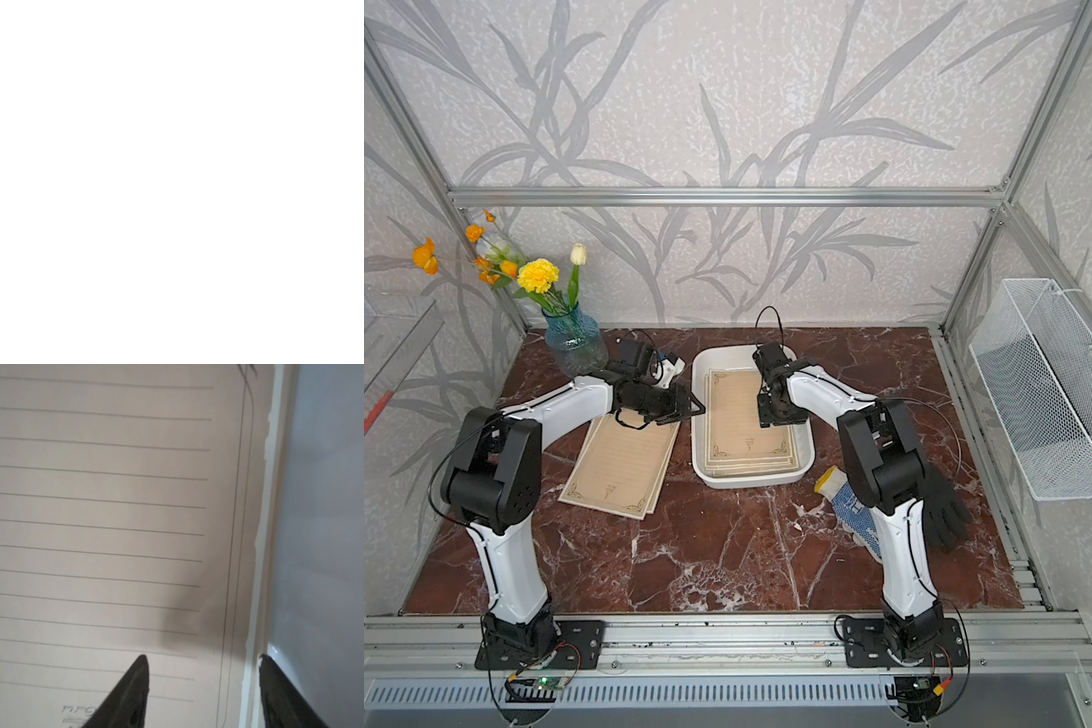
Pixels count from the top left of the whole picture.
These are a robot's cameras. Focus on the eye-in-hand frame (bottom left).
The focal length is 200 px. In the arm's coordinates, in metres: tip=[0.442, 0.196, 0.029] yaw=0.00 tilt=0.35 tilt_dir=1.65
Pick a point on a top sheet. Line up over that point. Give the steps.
Top sheet: pixel (76, 522)
Where the gripper would land: (204, 651)
Offset right in the image ~ -0.061 m
Offset up in the image ~ 0.060 m
Image right, in the arm's axes = (cos(yaw), sin(yaw)) = (cos(0.00), sin(0.00)) = (1.000, 0.000)
Image up, in the arm's axes = (-sin(yaw), cos(yaw)) = (0.000, 1.000)
Move = offset right * image right + offset up * image up = -0.061 * (1.000, 0.000) + 0.060 * (0.000, 1.000) = (-0.061, 0.060) m
Goal = tip + move = (0.442, 0.196) + (-0.061, 0.060) = (0.381, 0.256) m
Length of the move = sqrt((-0.061)**2 + 0.060**2) = 0.086 m
Lined up already (within 0.02 m)? 0.086 >= 0.02, so no
